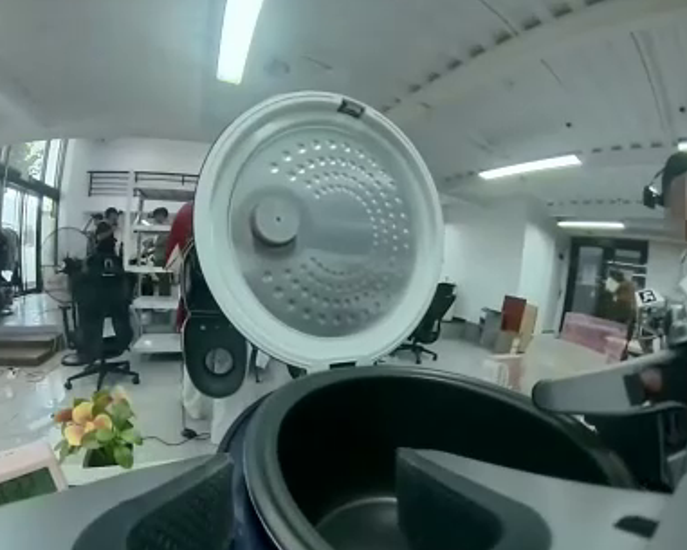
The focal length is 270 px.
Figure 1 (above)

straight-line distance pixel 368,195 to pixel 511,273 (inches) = 219
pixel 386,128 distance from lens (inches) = 11
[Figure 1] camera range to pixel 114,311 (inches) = 68
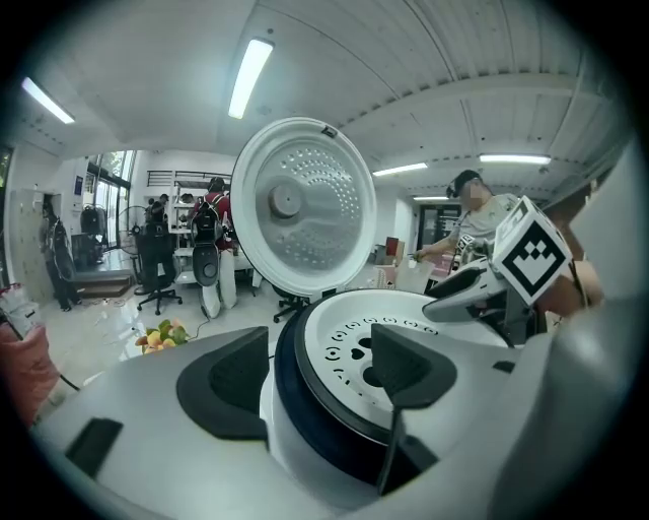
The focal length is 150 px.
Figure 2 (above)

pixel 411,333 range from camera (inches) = 3
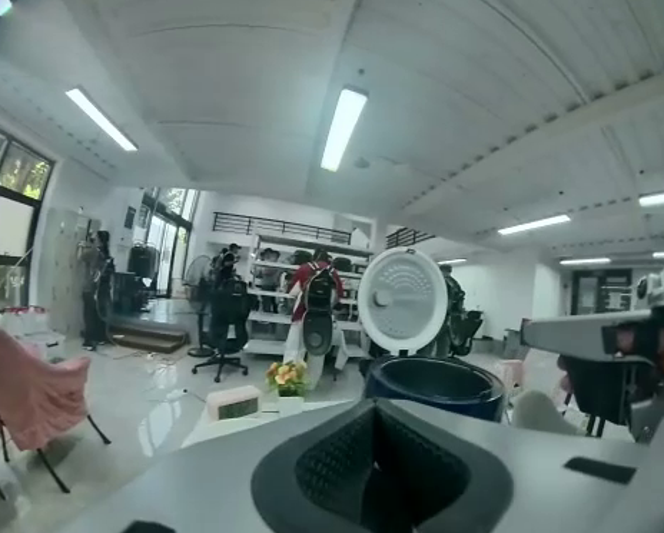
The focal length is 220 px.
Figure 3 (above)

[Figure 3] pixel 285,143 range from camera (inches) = 104
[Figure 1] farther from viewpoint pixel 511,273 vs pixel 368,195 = pixel 511,273
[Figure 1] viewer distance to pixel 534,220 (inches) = 189
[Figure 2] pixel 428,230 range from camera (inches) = 214
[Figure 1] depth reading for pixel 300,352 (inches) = 9
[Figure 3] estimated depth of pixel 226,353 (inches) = 92
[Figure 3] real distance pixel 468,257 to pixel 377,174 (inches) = 157
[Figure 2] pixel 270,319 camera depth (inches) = 69
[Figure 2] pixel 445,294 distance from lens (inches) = 8
